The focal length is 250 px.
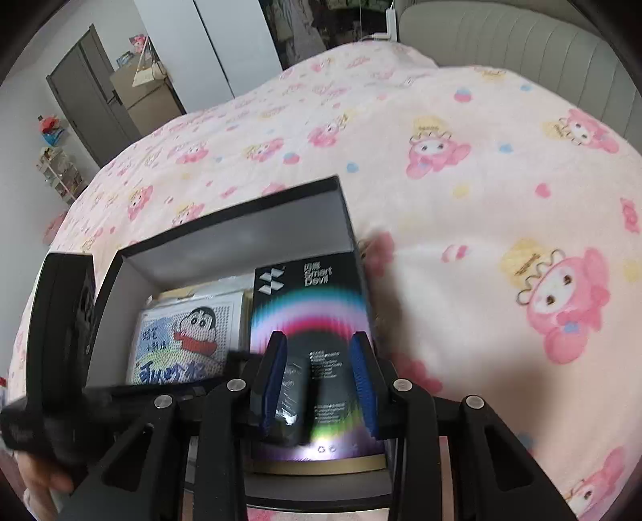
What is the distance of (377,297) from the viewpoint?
225mm

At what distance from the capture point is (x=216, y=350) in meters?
0.209

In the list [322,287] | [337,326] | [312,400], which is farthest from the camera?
[322,287]

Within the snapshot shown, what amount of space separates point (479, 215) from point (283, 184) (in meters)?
0.260

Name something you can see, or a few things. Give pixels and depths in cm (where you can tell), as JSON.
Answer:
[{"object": "cartoon-print bead kit", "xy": [188, 341], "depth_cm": 22.0}, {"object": "pink cartoon-print blanket", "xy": [461, 192], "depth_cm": 20.4}, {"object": "padded headboard", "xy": [521, 43]}, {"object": "grey door", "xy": [86, 92]}]

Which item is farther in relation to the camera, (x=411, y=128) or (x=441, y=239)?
(x=411, y=128)

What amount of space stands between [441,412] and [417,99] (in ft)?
1.230

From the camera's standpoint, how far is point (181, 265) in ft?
0.907

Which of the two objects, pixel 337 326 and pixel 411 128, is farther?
pixel 411 128

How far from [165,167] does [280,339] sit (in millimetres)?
586

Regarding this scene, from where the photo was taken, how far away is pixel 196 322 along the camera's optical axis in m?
0.230

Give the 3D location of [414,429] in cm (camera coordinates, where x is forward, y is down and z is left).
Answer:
(5.6, 4.4, -2.7)

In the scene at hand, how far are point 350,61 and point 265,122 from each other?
1.326ft

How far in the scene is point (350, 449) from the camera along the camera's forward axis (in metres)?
0.141

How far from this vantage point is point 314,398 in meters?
0.169

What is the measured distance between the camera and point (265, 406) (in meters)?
0.072

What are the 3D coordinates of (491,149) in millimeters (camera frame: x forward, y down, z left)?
(189, -131, -184)

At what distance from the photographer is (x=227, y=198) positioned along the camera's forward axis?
37.9cm
